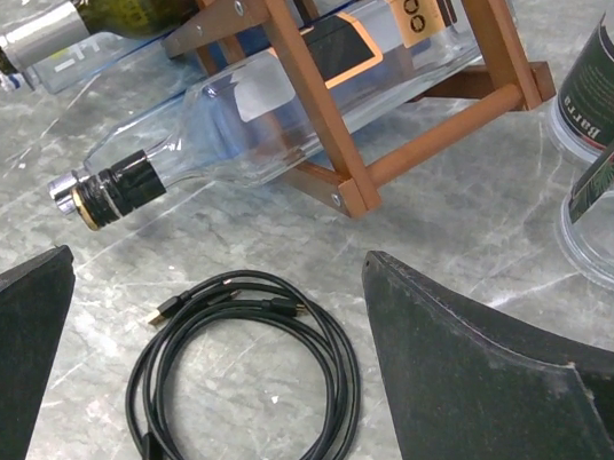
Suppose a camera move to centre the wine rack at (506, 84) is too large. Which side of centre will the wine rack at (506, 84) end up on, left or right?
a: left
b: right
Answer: a
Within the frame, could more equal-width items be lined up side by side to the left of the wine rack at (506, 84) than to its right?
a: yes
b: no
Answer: a
